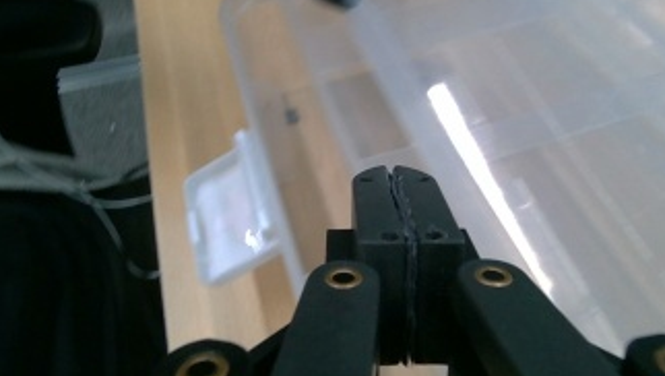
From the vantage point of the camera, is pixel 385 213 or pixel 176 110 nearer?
pixel 385 213

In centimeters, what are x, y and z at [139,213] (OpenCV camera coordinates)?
(-16.8, 2.2, 40.1)

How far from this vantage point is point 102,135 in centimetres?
118.8

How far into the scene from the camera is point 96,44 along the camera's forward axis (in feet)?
1.311

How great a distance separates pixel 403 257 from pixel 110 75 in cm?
142.5

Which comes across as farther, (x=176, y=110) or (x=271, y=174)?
(x=176, y=110)

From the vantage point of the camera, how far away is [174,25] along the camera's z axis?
45.3 centimetres

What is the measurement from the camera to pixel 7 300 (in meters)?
0.251

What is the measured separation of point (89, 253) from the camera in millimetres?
322

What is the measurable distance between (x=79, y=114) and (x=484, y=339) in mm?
1374

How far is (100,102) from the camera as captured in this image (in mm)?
1249

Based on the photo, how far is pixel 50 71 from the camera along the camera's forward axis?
0.394 m

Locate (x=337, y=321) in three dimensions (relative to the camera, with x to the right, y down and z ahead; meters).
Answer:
(0.001, 0.018, 0.061)

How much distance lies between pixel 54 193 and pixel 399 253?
356 mm

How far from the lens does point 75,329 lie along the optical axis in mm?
278

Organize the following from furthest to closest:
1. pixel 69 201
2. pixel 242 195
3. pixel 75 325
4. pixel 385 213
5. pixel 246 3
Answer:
pixel 69 201 > pixel 246 3 > pixel 75 325 > pixel 242 195 > pixel 385 213

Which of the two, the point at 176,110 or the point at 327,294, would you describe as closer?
the point at 327,294

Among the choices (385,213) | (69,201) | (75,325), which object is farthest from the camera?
(69,201)

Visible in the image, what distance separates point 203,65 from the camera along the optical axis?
0.417m

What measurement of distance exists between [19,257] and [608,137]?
1.181 ft

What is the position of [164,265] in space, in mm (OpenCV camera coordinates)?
(-111, 51, 304)

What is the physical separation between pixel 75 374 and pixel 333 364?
269 millimetres

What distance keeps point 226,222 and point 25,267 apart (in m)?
0.129
